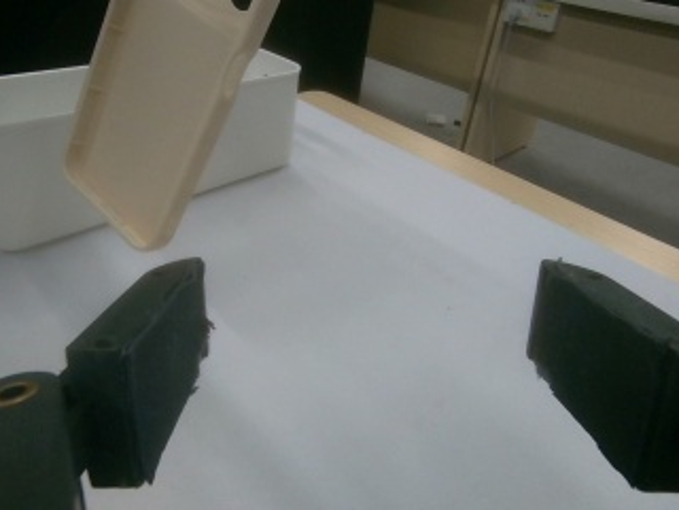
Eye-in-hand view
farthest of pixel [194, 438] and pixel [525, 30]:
Pixel [525, 30]
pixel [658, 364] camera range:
2.4 inches
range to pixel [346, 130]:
21.3 inches
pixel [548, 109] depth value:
62.4 inches
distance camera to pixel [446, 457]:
9.0 inches
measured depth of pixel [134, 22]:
8.6 inches
